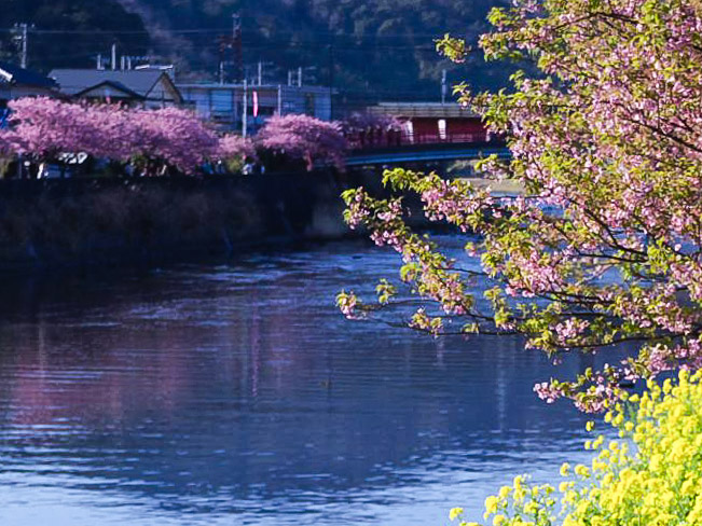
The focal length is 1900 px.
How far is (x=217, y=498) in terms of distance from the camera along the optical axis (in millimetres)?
18423

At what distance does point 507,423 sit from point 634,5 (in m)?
13.2

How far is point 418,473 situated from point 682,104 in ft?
33.2

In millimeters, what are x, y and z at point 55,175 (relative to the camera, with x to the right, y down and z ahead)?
(-10755, -3199, 69183)

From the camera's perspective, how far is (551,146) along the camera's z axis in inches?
433

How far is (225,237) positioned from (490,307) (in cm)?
2514

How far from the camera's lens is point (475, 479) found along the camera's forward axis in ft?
63.1

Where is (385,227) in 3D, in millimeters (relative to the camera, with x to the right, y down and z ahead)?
(219, -222, 12085)

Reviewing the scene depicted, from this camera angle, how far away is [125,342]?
112 feet

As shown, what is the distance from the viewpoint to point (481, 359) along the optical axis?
3164 cm

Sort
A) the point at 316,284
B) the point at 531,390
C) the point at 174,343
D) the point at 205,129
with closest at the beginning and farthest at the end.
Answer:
the point at 531,390, the point at 174,343, the point at 316,284, the point at 205,129

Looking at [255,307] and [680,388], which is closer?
[680,388]

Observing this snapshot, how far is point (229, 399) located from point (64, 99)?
2168 inches

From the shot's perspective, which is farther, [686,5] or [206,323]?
[206,323]

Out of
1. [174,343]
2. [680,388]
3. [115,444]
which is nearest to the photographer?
[680,388]

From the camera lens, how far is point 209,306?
4195 cm

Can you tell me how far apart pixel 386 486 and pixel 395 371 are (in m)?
10.8

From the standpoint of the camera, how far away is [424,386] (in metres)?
27.8

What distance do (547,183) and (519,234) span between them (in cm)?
39

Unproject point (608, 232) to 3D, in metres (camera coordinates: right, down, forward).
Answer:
(1.45, -0.17, 10.77)

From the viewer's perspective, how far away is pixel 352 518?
17147 mm

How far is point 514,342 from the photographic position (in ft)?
115

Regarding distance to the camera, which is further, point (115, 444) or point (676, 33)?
point (115, 444)
